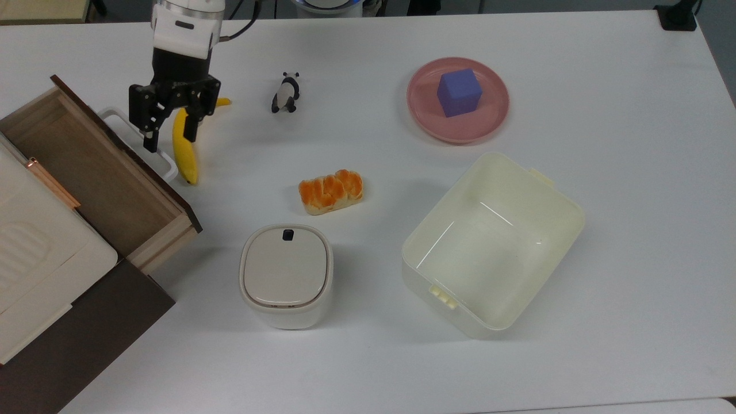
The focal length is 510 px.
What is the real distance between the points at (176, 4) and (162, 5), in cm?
1.9
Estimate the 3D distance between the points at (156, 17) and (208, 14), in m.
0.06
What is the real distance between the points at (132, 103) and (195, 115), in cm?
10.2
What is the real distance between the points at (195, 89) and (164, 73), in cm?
5.8
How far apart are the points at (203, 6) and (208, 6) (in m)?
0.006
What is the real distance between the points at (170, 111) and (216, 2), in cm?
17.0
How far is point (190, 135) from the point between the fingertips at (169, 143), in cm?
3.4
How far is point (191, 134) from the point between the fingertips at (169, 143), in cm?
3.5
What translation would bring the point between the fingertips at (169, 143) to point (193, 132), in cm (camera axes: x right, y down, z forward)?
3.1, -1.9, 1.4
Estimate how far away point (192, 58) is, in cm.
67.7
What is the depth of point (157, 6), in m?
0.63
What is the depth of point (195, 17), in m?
0.64
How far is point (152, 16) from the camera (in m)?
0.66
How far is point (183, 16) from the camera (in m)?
0.63
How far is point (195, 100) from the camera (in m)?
0.75
